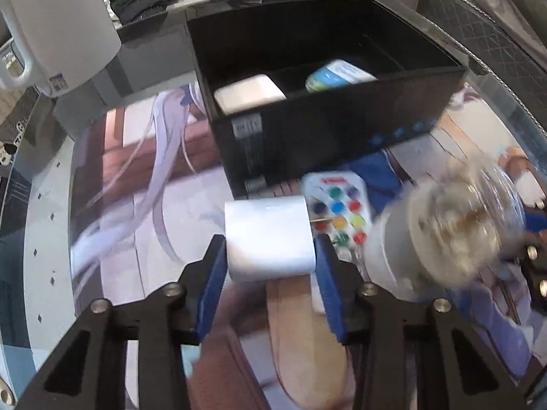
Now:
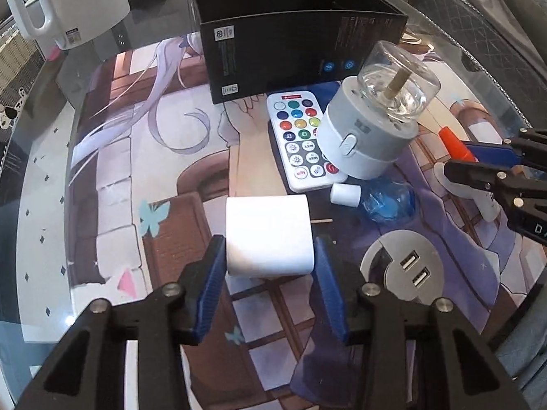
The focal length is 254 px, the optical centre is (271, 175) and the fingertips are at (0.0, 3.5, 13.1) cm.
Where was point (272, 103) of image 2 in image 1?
[309, 188]
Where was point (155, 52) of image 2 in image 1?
[152, 113]
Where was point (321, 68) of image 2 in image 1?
[368, 142]
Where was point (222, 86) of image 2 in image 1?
[244, 180]
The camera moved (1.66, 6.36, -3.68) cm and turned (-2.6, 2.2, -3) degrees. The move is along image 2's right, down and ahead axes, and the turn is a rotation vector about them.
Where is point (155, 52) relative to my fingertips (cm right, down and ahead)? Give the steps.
Same point in image 1: (152, 113)
Lens distortion: too large to triangulate
Depth ≈ 23.1 cm
Right of the camera ≈ -12.5 cm
Down from the camera ≈ -13.3 cm
Offset = (right, down, depth) - fingertips = (-12.5, -13.3, 23.1) - (0.0, 3.5, 13.1) = (-12.5, -16.8, 10.0) cm
If I closed now, would that point be between the fingertips? no
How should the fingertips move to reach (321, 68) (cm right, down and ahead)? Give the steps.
Same point in image 1: (368, 142)
Lens distortion: too large to triangulate
Depth ≈ 19.4 cm
Right of the camera ≈ 4.2 cm
Down from the camera ≈ -8.9 cm
Offset = (right, down, depth) - fingertips = (4.2, -8.9, 19.4) - (0.0, 3.5, 13.1) = (4.2, -12.4, 6.3) cm
If I closed now, would that point be between the fingertips? no
